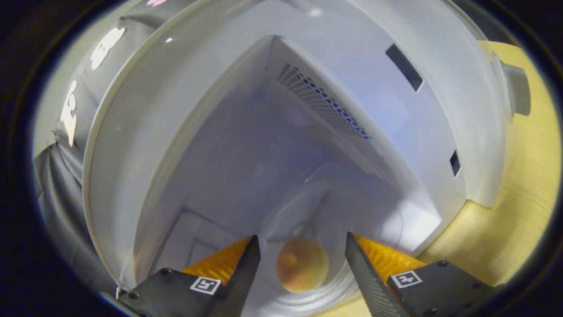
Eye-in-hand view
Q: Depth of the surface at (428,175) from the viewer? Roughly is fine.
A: 7 cm
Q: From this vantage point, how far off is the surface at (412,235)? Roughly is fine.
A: 11 cm
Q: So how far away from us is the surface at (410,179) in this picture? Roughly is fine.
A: 8 cm
